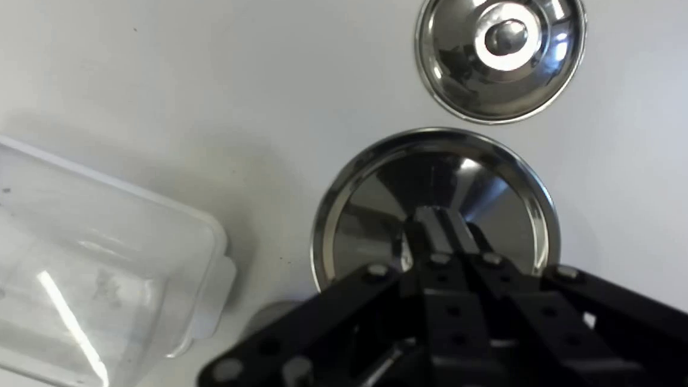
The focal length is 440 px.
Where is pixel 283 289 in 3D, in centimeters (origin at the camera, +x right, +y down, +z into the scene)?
(-3.9, 6.2, 28.5)

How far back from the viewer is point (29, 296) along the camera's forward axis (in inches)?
11.26

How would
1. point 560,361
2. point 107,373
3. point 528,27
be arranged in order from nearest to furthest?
point 560,361 < point 528,27 < point 107,373

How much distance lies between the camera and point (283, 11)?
0.250 metres

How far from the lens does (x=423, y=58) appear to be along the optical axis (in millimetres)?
248

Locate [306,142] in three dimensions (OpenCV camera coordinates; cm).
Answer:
(-2.2, -3.1, 26.5)

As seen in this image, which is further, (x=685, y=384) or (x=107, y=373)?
(x=107, y=373)

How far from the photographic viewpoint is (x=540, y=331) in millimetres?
91

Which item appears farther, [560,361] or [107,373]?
[107,373]

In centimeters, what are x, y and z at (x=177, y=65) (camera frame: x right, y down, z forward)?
(-9.7, -7.5, 26.0)

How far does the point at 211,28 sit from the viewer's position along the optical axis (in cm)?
25.5

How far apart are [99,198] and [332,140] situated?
5.88 inches

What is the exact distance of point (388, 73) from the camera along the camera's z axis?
0.830 feet

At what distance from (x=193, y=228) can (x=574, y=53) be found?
24.7 centimetres

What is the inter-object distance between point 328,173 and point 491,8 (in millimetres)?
131

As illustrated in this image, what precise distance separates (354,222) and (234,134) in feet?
0.388

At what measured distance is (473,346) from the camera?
8.6cm

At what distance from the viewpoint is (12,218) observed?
0.285m

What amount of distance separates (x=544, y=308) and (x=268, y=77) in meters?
0.206

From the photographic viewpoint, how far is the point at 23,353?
291 millimetres

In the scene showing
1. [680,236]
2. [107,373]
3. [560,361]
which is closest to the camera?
[560,361]

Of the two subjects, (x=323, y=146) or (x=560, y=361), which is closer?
(x=560, y=361)
